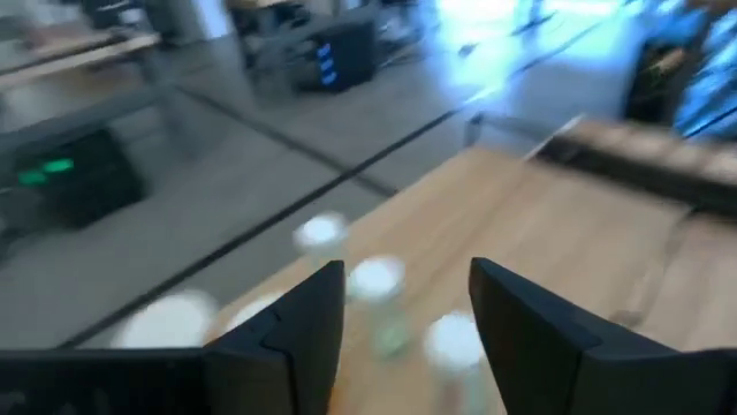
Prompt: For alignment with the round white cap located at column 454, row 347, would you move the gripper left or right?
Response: The answer is right.

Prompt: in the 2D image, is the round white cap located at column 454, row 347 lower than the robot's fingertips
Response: Yes.

